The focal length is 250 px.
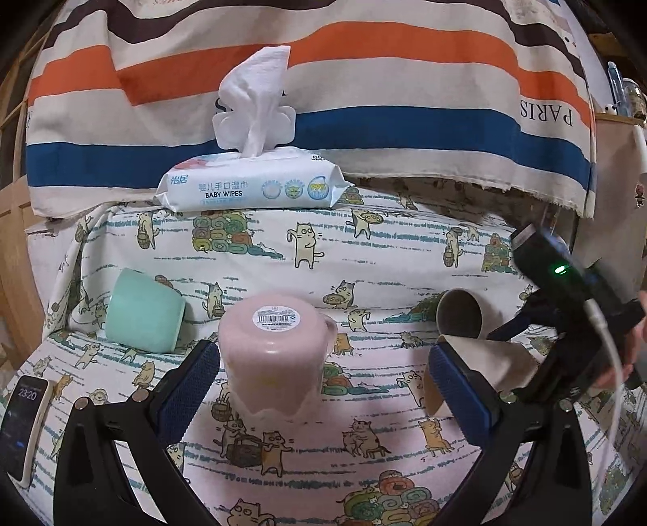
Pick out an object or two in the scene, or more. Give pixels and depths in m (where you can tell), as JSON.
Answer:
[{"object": "pink mug", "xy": [275, 356], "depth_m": 0.148}, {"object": "baby wipes pack", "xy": [251, 182], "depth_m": 0.237}, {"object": "mint green cup", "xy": [142, 312], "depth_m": 0.218}, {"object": "phone", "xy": [24, 421]}]

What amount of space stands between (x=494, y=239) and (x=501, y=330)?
168mm

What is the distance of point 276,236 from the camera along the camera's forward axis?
0.270m

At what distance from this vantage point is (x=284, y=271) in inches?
11.04

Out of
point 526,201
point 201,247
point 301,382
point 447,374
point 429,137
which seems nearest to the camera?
point 447,374

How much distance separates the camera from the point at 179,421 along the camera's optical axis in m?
0.065

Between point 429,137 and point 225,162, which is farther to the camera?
point 429,137

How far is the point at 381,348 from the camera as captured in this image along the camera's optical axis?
284 mm

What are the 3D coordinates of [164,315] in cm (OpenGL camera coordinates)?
(-17.5, -5.0, -23.4)

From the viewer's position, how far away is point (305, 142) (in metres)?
0.312

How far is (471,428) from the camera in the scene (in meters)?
0.059

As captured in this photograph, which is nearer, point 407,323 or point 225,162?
point 225,162

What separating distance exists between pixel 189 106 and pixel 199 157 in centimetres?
7.7

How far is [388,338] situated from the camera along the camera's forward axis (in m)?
0.300

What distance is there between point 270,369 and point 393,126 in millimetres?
326

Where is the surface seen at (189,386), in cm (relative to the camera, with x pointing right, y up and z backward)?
(-5.0, -4.4, -7.8)

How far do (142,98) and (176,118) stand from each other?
63 mm

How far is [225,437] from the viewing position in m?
0.157
